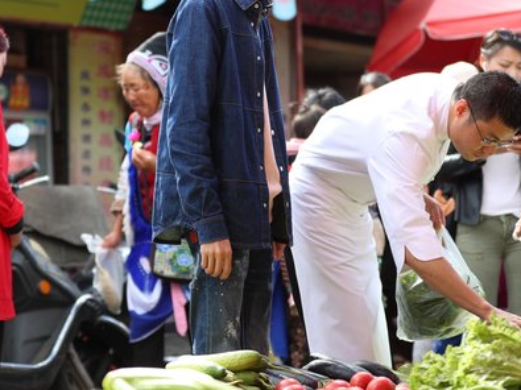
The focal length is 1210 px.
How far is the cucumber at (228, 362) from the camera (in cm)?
371.4
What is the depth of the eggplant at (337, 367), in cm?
412.1
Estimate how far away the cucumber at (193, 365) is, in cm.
361.5
